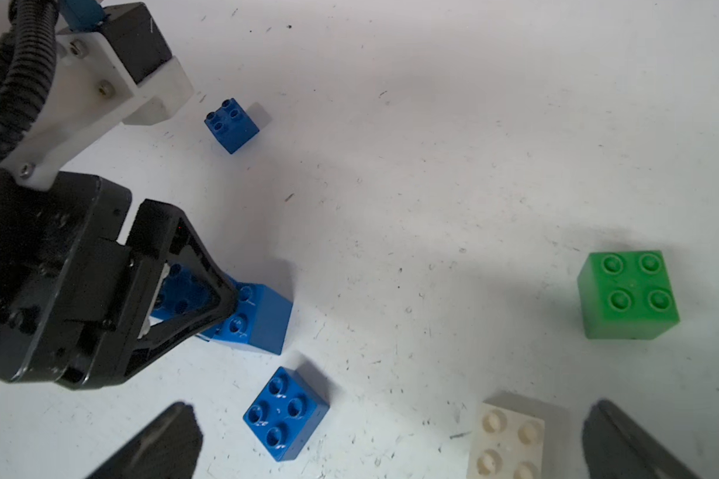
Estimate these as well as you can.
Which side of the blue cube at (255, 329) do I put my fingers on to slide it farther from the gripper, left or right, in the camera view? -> right
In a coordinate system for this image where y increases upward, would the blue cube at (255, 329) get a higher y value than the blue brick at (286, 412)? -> yes
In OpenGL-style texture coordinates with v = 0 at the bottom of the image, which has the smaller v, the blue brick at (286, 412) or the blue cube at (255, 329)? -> the blue brick
